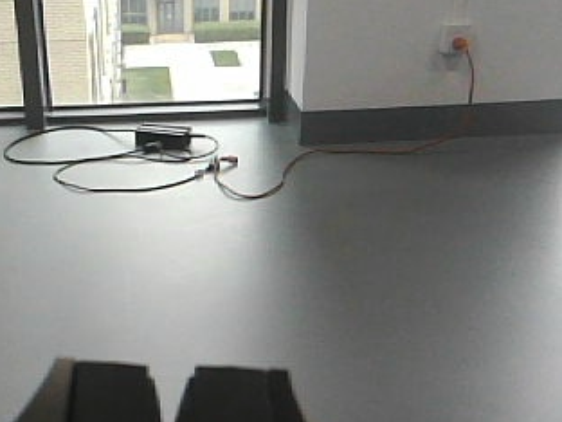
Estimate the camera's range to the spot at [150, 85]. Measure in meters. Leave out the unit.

2.95

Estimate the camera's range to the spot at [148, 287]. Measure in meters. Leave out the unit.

1.94

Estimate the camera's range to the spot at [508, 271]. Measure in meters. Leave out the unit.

2.07

